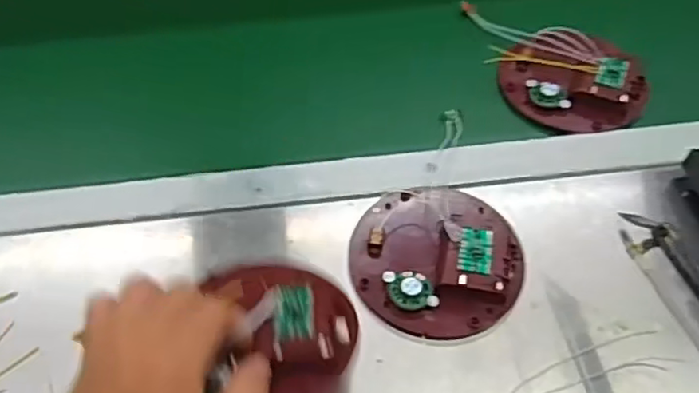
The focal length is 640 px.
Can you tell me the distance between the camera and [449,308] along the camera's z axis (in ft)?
1.429

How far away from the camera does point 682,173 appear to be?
523 mm

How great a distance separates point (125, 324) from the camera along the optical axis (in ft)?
1.026

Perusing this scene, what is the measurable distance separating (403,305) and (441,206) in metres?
0.086

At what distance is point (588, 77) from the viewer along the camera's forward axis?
0.569 m

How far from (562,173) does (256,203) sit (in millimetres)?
250

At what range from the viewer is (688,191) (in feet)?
1.692

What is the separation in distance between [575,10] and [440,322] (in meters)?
0.759

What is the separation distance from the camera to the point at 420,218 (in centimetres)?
47.9

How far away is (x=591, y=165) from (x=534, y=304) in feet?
0.478

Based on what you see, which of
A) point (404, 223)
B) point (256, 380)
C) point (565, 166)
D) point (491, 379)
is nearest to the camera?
point (256, 380)

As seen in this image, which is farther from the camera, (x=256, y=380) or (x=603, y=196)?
(x=603, y=196)

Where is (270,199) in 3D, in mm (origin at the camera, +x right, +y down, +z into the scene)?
(-63, 2, 505)

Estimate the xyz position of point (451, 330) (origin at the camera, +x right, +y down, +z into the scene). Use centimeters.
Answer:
(6.8, 9.1, 43.3)

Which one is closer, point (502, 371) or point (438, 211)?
point (502, 371)

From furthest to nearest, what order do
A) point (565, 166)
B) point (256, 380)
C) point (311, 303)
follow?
point (565, 166)
point (311, 303)
point (256, 380)

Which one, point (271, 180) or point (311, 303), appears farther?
point (271, 180)

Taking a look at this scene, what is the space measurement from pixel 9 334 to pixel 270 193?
0.708ft

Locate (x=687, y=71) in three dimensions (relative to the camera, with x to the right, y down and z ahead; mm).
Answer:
(484, -178, 962)

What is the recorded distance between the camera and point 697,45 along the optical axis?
94.5 cm

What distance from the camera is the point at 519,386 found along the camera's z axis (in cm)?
41.3

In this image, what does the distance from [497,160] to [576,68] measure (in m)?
0.121

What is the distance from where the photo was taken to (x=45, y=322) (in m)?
0.435
